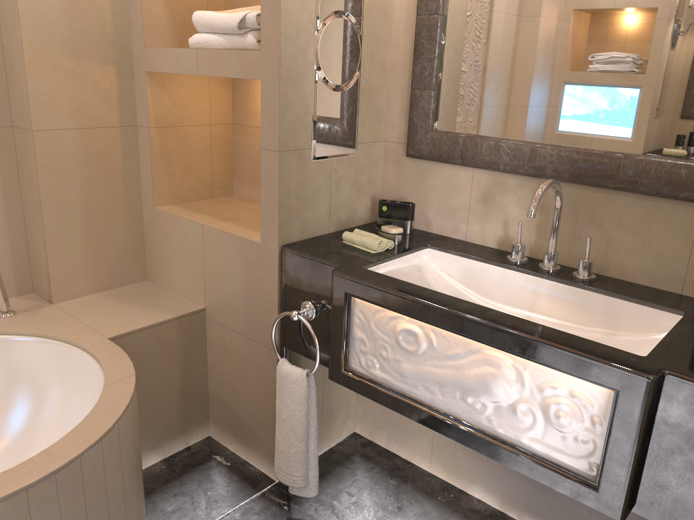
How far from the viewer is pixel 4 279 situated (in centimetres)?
212

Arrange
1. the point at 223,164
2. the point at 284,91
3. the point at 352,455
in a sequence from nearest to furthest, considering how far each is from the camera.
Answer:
the point at 284,91
the point at 352,455
the point at 223,164

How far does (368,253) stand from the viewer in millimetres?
1775

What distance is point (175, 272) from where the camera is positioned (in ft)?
7.32

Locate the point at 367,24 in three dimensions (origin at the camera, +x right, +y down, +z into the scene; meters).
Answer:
(0.06, -0.74, 1.88)

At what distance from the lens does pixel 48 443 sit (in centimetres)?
183

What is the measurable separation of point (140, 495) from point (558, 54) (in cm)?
167

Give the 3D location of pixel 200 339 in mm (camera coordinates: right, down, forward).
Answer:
(-528, 286, 2162)

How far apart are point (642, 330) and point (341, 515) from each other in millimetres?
1085

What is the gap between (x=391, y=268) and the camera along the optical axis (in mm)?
1766

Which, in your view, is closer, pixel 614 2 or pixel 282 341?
pixel 614 2

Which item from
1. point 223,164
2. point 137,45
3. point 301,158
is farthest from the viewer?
point 223,164

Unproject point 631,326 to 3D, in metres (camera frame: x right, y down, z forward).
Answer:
(0.72, 0.17, 1.52)

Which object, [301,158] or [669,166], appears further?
[301,158]

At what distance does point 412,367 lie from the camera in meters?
1.53

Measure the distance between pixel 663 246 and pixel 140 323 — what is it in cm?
159

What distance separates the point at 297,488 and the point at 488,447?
75 centimetres

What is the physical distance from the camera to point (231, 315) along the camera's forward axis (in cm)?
205

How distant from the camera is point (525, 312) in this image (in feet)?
5.54

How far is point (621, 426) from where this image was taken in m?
1.18

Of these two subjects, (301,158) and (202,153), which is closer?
(301,158)

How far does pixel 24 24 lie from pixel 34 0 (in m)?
0.08

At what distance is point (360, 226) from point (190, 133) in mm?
771
